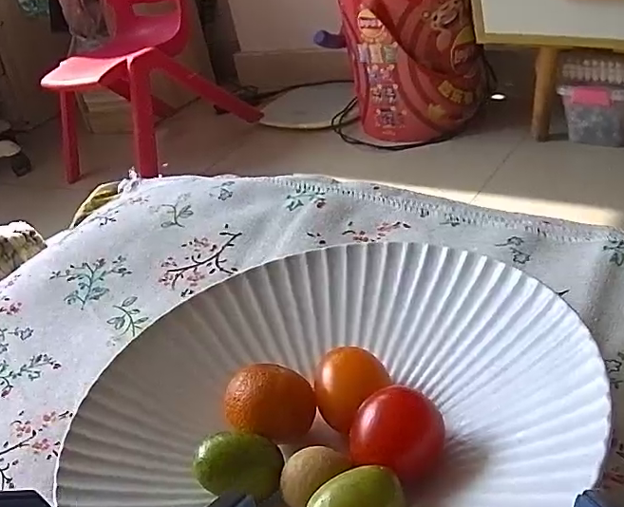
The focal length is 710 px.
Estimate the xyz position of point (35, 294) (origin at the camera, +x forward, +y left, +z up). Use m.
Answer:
(0.433, 0.179, -0.022)

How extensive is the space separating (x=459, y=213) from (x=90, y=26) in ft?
4.66

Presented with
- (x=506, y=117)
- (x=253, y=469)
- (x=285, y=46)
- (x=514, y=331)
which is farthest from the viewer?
(x=285, y=46)

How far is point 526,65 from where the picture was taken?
4.119ft

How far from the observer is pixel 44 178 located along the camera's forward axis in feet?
5.39

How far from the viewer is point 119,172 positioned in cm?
152.3

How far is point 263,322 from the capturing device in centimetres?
32.5

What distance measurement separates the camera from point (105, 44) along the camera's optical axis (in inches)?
60.23

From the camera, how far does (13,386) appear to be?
371 millimetres

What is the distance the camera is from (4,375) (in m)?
0.38

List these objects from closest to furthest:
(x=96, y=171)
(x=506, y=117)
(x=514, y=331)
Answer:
1. (x=514, y=331)
2. (x=506, y=117)
3. (x=96, y=171)

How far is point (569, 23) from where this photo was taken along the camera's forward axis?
40.14 inches

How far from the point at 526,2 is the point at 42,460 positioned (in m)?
0.99

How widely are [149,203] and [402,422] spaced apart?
0.30 m

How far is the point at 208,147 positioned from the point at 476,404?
131.8cm

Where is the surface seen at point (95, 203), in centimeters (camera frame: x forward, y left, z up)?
(57.0, 18.0, 4.4)

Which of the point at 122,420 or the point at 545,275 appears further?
the point at 545,275

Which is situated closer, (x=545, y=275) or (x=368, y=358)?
(x=368, y=358)

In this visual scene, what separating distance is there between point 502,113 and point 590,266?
103.8cm

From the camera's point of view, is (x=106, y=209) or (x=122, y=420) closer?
(x=122, y=420)

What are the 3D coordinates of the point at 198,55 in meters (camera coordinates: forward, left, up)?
(1.675, 0.286, 0.485)

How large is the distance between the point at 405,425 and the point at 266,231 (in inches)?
8.32

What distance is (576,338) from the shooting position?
24.7cm
